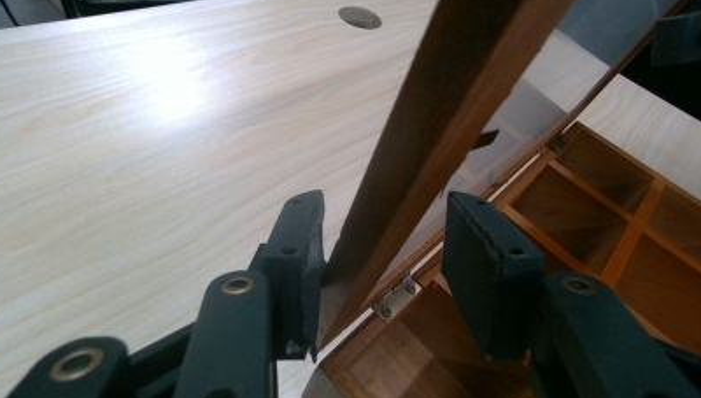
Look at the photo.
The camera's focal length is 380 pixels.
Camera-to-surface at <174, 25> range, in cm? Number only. 33.4
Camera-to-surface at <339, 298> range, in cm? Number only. 9.1
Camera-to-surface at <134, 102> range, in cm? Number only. 26.6
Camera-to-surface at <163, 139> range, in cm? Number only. 25.0
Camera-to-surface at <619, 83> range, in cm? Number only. 46.6
